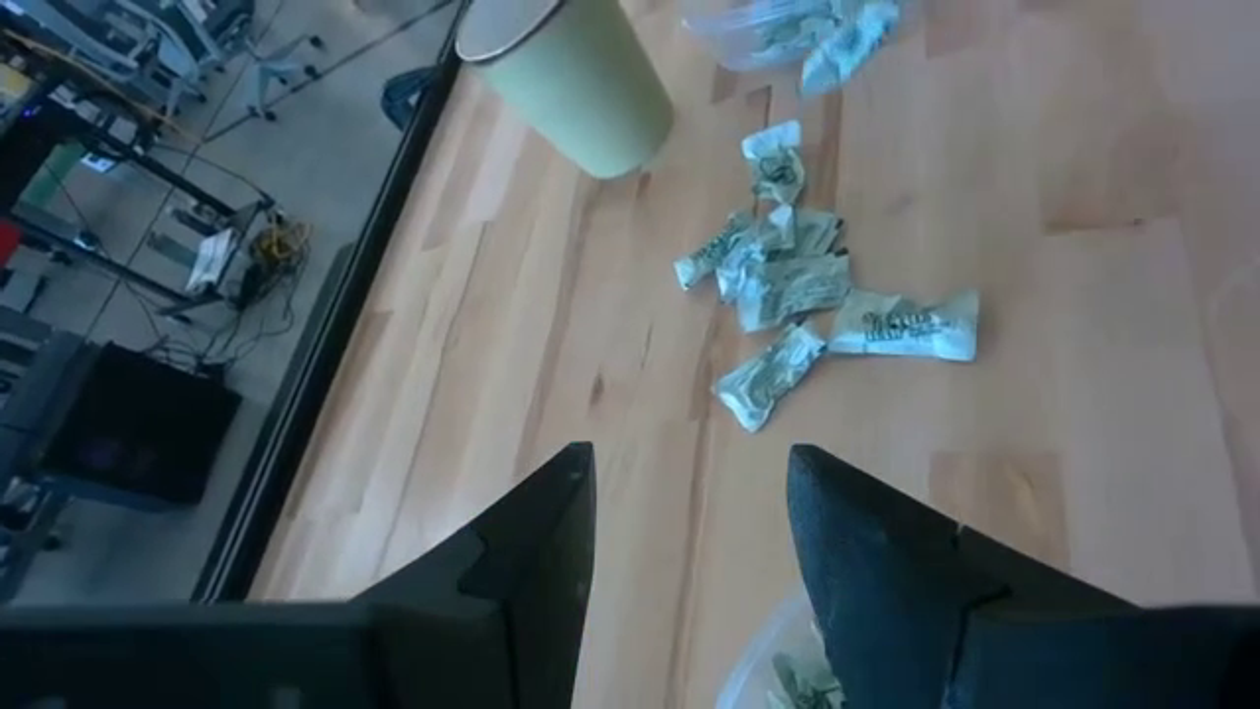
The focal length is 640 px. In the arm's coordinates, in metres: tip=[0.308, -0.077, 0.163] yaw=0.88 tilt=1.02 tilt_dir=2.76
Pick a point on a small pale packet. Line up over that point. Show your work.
Small pale packet: at (886, 325)
Where the gripper would land: (870, 639)
Error right in the image ≈ 0.033 m
Error up in the image ≈ 0.120 m
Image right, in the arm's axes = (cos(yaw), sin(yaw)) = (cos(0.88), sin(0.88)) = (0.637, 0.771)
Image up, in the arm's axes = (-sin(yaw), cos(yaw)) = (-0.771, 0.637)
Move = error right × image right + error up × image up = 0.033 × (0.637, 0.771) + 0.120 × (-0.771, 0.637) = (-0.071, 0.102) m
New position = tip + move = (0.308, -0.077) + (-0.071, 0.102) = (0.237, 0.025) m
Length of the move = √((-0.071)² + 0.102²) = 0.124 m
Lined up before the move (within 0.02 m)? 0.124 ≥ 0.02, so no
